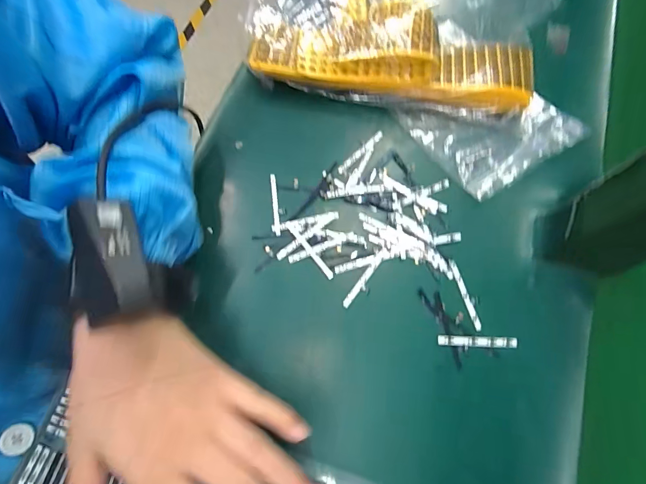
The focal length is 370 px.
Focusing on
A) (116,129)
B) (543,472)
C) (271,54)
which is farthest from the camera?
(271,54)

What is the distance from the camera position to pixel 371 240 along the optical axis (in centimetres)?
32.1

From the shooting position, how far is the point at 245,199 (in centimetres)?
33.1

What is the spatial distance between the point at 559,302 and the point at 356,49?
0.901 feet

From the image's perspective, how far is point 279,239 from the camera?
0.317m

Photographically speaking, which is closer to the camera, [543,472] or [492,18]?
[543,472]

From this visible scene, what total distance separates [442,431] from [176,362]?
0.641ft

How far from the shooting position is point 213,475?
0.201 meters

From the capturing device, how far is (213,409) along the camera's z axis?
0.692ft

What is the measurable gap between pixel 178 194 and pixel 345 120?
0.196 metres

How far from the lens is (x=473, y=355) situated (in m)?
0.293

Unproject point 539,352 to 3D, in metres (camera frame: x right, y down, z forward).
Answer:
(0.164, 0.085, 0.300)

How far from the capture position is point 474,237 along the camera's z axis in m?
0.325

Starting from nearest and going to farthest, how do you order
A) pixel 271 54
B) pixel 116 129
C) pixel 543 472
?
1. pixel 116 129
2. pixel 543 472
3. pixel 271 54

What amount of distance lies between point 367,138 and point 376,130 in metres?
0.014

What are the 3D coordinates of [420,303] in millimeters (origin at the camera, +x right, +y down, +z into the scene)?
(76, 49, 304)

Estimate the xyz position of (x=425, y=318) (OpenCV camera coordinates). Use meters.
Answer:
(0.079, 0.060, 0.300)

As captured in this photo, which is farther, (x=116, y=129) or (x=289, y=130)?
(x=289, y=130)

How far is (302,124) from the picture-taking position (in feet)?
1.188

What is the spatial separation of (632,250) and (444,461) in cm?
19.3

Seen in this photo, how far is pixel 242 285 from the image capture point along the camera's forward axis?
11.86 inches

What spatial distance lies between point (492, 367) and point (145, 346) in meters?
0.247

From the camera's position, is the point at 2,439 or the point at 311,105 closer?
the point at 2,439
